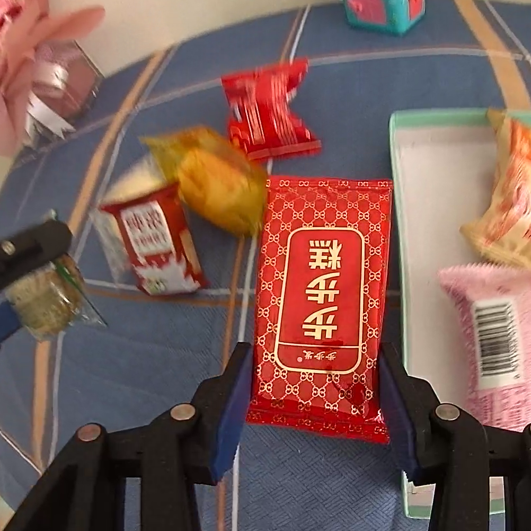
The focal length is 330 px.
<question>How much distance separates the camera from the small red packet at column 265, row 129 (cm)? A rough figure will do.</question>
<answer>23 cm</answer>
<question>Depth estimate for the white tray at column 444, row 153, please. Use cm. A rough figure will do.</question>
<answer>20 cm</answer>
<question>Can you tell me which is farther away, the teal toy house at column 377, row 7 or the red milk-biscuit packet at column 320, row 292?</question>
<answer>the teal toy house</answer>
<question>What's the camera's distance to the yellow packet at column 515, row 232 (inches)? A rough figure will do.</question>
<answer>6 in</answer>
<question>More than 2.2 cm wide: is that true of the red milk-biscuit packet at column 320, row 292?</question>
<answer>yes</answer>
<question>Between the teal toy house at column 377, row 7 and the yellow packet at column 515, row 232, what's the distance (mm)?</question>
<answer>274 mm</answer>
